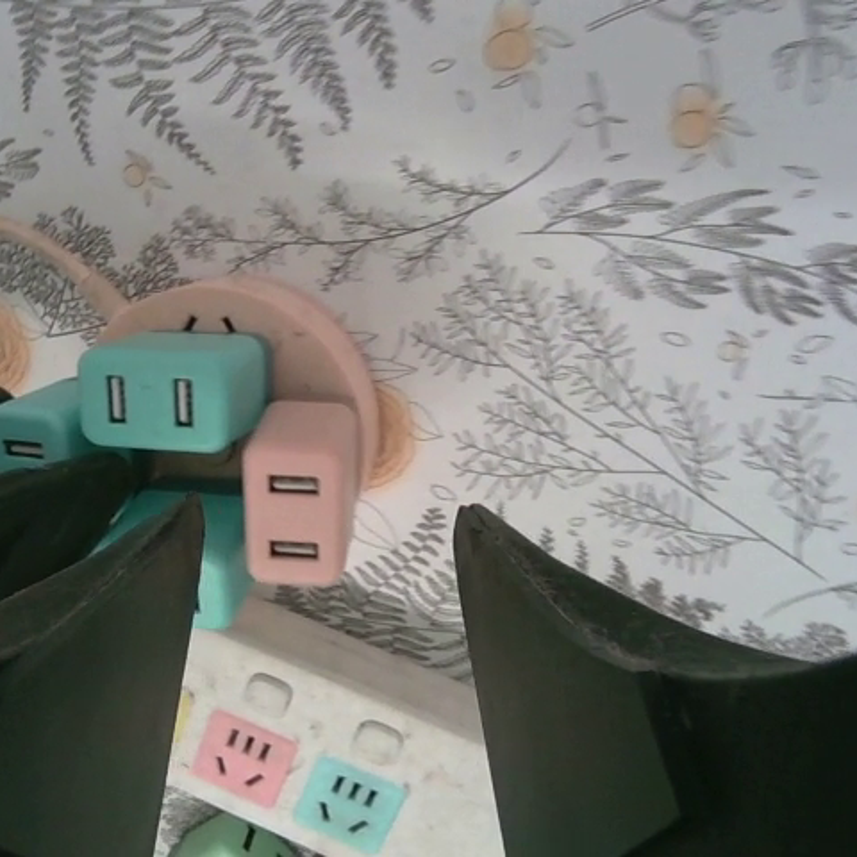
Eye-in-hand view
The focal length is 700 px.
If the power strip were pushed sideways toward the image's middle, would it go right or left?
Right
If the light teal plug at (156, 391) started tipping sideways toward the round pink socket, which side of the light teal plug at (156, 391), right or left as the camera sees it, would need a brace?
Right
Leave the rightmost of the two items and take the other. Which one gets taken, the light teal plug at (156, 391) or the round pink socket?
The light teal plug
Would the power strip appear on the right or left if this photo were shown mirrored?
Right
